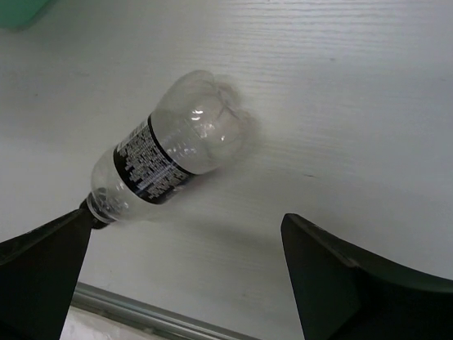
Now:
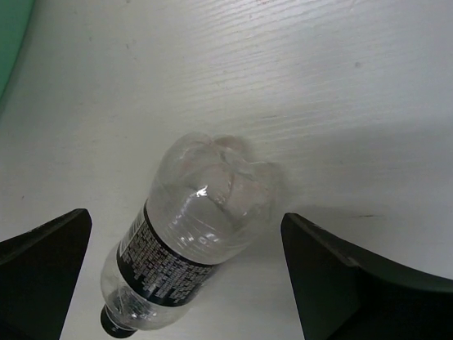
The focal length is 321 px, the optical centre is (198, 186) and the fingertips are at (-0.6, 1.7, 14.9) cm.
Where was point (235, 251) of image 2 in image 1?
[209, 168]
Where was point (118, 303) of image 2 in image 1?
[103, 192]
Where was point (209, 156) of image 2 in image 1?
[210, 90]
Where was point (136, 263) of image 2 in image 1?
[130, 157]
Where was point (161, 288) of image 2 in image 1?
[143, 181]
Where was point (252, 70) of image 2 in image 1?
[258, 41]
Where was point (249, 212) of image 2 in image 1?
[226, 139]
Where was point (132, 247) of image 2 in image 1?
[131, 144]
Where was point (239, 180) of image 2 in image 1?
[226, 113]
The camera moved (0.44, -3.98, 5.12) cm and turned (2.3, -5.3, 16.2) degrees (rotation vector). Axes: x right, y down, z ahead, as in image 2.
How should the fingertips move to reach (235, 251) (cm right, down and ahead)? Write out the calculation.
Match in image 1: (209, 168)
Lens distortion: small
Without the rotation = (209, 168) rotated by (-2.3, 5.3, -16.2) degrees = (235, 174)
Parallax in y = 174 − 251 = -77 px
Pixels from centre = 174 − 186 = -12 px
Depth = (focal length × move down − pixels from centre × move ahead) / parallax = (321 × (-3.98) − (-12) × 5.12) / (-77) = (-1277.58 − (-61.44)) / (-77) = -1216.14 / (-77) = 15.8 cm
Right of the camera = (x − centre x) × depth / focal length = (235 − 198) × 15.8 / 321 = 1.8 cm
Down from the camera = (y − centre y) × depth / focal length = (251 − 186) × 15.8 / 321 = 3.2 cm
Offset = (right, down, depth) − fingertips = (1.8, 3.2, 15.8) − (-0.6, 1.7, 14.9) = (2.4, 1.5, 0.9) cm
If I closed now, would that point be between the fingertips? maybe
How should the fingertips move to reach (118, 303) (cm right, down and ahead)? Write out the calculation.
Match in image 1: (103, 192)
Lens distortion: small
Without the rotation = (103, 192) rotated by (-2.3, 5.3, -16.2) degrees = (141, 226)
Parallax in y = 226 − 303 = -77 px
Pixels from centre = 226 − 186 = 40 px
Depth = (focal length × move down − pixels from centre × move ahead) / parallax = (321 × (-3.98) − 40 × 5.12) / (-77) = (-1277.58 − 204.8) / (-77) = -1482.38 / (-77) = 19.3 cm
Right of the camera ≈ -4.9 cm
Down from the camera ≈ 7.1 cm
Offset = (right, down, depth) − fingertips = (-4.9, 7.1, 19.3) − (-0.6, 1.7, 14.9) = (-4.3, 5.4, 4.4) cm
If I closed now, would that point be between the fingertips? no
